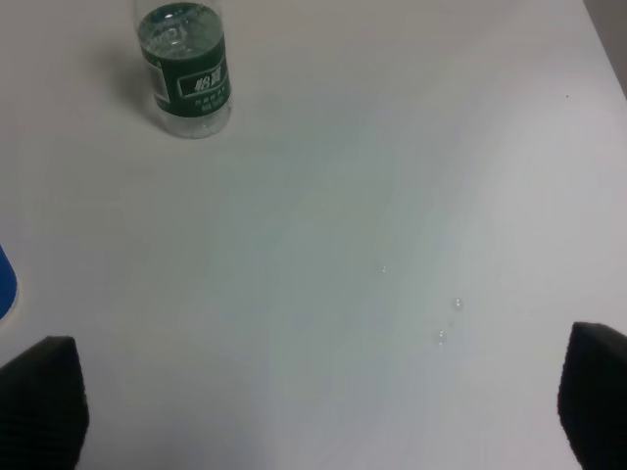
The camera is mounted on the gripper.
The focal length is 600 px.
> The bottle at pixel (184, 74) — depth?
The camera is 39.5 centimeters from the bottle at pixel (184, 74).
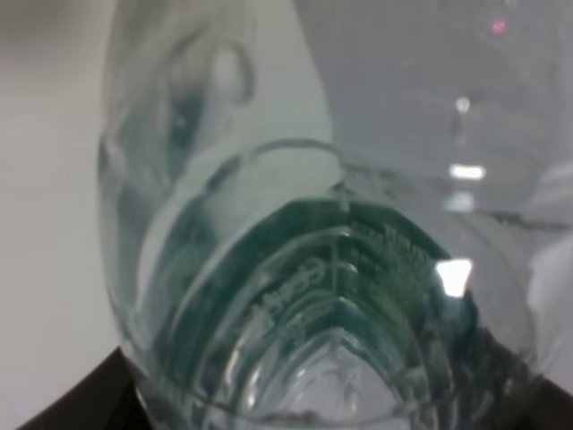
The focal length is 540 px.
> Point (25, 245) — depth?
The camera is 24.1 centimeters from point (25, 245).
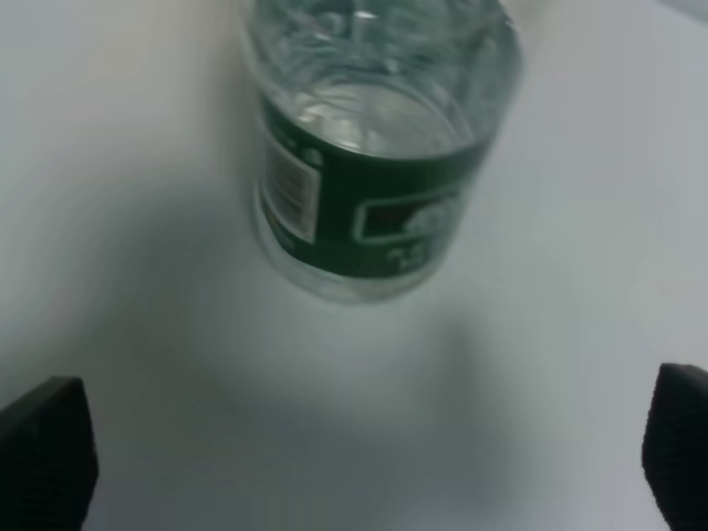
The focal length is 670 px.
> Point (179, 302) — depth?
The camera is 21.8 centimeters from point (179, 302).
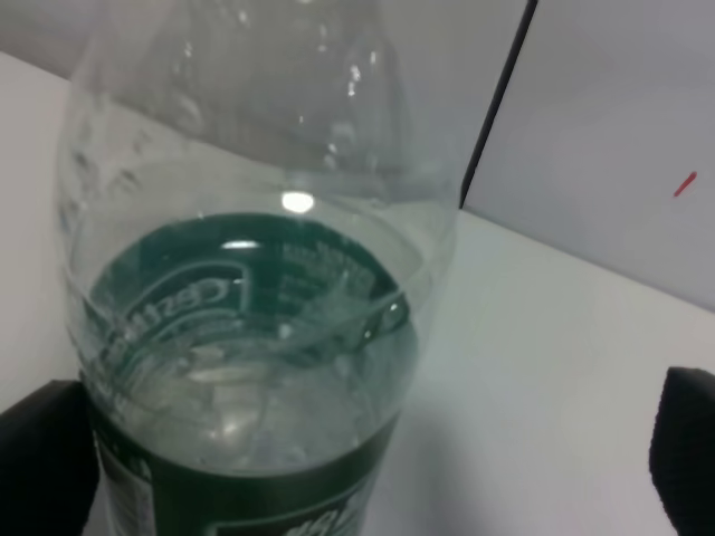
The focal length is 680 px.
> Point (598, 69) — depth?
The camera is 28.0 centimeters from point (598, 69).
